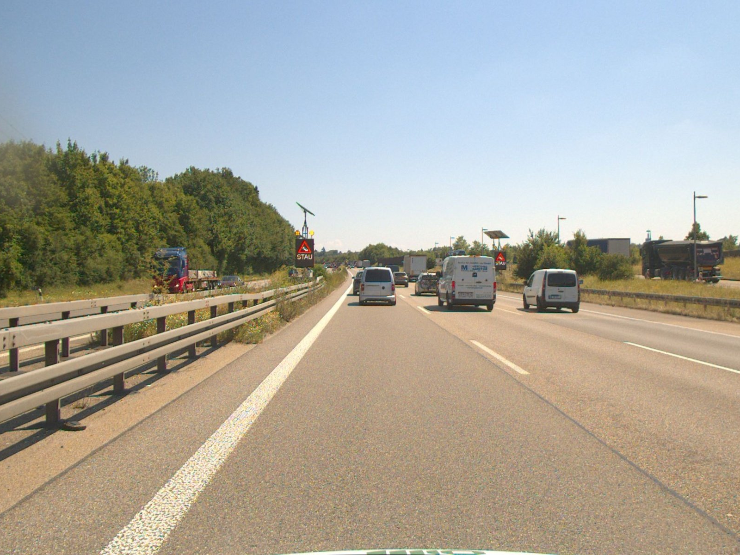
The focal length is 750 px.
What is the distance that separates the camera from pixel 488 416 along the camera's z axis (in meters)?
8.14

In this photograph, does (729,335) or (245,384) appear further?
(729,335)

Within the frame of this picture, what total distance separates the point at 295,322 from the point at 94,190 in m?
62.9

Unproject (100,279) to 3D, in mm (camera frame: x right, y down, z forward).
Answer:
(-27512, 209, 76916)

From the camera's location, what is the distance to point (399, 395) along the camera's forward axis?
945 centimetres

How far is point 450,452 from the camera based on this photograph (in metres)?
6.49

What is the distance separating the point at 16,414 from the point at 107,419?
6.98ft

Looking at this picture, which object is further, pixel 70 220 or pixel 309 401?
pixel 70 220

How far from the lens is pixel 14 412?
590 cm

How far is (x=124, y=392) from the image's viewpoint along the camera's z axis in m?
9.39

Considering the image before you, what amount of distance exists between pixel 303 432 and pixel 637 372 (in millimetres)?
6651

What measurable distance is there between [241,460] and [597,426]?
12.1 ft

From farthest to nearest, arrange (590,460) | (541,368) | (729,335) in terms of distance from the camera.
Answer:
1. (729,335)
2. (541,368)
3. (590,460)

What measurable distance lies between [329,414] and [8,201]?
64.4 metres

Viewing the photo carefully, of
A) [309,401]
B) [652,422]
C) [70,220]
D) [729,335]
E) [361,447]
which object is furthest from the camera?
[70,220]

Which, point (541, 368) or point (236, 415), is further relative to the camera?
point (541, 368)

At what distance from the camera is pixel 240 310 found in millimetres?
18916

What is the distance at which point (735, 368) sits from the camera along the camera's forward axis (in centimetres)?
1243

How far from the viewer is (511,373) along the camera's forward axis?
11596 millimetres

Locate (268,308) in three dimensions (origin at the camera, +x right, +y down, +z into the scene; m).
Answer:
(-2.92, 0.85, 21.68)

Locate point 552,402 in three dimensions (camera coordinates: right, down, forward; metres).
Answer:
(2.21, 1.44, 9.01)

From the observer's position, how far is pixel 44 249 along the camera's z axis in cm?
6210

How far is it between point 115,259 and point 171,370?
72069mm
